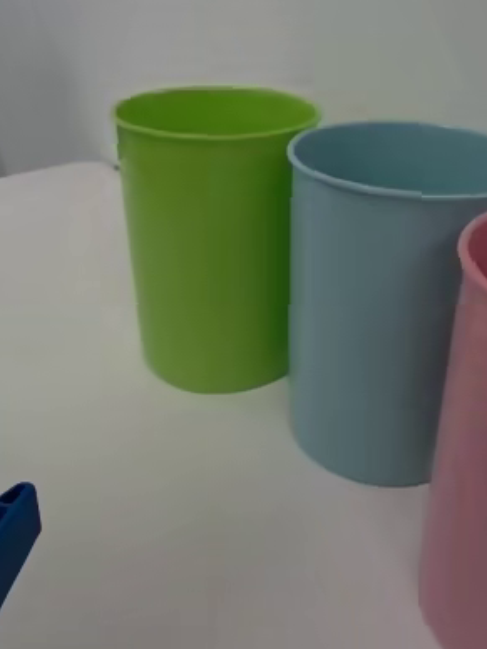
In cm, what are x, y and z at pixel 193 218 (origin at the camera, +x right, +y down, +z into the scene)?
(-3.6, -7.8, 48.6)

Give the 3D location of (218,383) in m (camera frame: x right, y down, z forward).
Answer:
(-0.021, 0.050, 0.565)

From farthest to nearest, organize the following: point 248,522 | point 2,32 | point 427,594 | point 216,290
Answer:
point 2,32, point 216,290, point 248,522, point 427,594

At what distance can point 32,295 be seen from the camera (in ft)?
2.35

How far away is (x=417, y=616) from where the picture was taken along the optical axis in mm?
381

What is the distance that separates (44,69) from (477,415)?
1106 millimetres

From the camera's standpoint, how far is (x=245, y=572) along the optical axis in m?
0.41

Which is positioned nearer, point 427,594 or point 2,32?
point 427,594

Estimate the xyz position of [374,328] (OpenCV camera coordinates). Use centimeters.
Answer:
(8.1, 0.2, 40.5)

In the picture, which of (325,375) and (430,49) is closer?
(325,375)

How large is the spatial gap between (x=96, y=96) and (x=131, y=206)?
0.60 m

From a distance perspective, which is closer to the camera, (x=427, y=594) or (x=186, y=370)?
(x=427, y=594)

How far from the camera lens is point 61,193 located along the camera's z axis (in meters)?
0.98

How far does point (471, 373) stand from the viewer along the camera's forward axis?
11.34 inches

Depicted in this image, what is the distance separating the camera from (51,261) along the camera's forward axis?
2.582 feet

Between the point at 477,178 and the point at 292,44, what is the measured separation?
0.28 meters

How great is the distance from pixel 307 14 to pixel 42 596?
541 millimetres

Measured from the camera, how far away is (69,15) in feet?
3.36

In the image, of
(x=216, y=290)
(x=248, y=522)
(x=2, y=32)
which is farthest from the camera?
(x=2, y=32)

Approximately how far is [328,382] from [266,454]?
90 mm

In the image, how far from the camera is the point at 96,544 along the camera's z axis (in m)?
0.43

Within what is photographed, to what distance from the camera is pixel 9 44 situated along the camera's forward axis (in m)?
1.27
